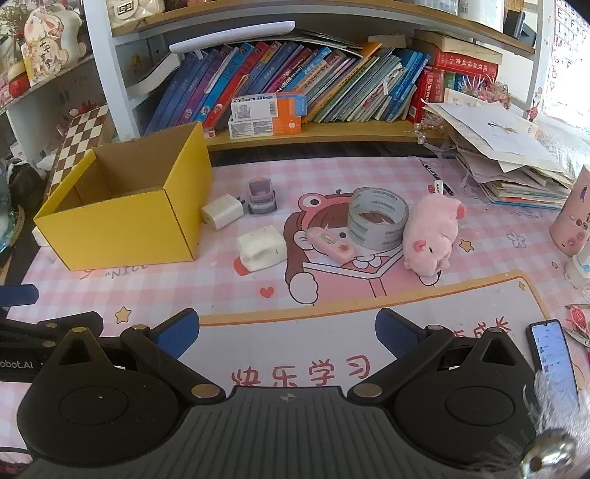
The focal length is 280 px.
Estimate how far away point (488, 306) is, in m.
0.278
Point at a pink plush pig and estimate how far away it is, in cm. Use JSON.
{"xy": [431, 233], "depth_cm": 29.6}
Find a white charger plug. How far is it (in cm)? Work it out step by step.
Location: (222, 210)
Opposite edges: (204, 222), (239, 201)
Size in the image = √((239 - 204)² + (222 - 201)²) = 41 px
True size ≈ 6.2 cm
Distance from the camera = focal length × true size / size in the image = 280 × 6.2 / 41 = 42.3 cm
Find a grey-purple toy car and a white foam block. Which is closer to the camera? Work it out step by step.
Grey-purple toy car: at (261, 195), depth ≈ 41.0 cm
White foam block: at (261, 247), depth ≈ 32.8 cm
Compare the depths: 32.8 < 41.0
Closer to the camera: white foam block
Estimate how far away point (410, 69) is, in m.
0.477
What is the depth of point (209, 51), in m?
0.443
